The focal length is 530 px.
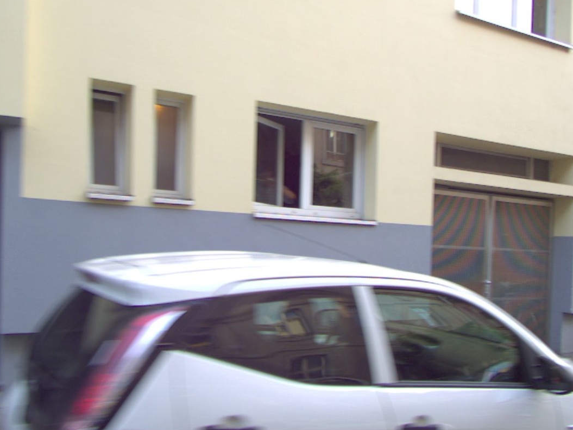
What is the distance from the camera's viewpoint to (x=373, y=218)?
654 cm

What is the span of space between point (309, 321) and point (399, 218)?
4.81 meters

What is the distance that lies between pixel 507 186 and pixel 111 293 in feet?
23.0

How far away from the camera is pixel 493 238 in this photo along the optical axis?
8106mm

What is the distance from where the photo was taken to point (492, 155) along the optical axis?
8397 millimetres

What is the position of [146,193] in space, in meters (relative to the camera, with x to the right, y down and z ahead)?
(-1.36, -0.20, 5.11)

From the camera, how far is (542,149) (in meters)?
8.24

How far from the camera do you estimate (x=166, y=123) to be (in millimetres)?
5500

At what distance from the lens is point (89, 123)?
17.2 feet

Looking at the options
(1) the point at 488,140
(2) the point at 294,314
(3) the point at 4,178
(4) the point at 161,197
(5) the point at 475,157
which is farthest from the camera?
(5) the point at 475,157

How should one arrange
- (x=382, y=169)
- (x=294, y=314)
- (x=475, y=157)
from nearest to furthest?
1. (x=294, y=314)
2. (x=382, y=169)
3. (x=475, y=157)

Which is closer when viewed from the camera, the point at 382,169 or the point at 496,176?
the point at 382,169

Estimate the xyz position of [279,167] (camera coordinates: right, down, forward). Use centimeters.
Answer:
(-10, -55, 664)

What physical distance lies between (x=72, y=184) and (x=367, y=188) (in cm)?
347

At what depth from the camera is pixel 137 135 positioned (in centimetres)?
508

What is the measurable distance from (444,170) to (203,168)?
11.1ft

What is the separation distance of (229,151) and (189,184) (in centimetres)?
54

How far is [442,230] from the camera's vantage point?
7602 mm

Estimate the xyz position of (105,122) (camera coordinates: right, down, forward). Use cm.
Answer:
(-197, -97, 577)

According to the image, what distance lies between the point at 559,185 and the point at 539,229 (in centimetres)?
74

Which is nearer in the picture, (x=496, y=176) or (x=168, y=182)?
(x=168, y=182)

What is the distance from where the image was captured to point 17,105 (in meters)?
4.35

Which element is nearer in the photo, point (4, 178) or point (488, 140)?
point (4, 178)
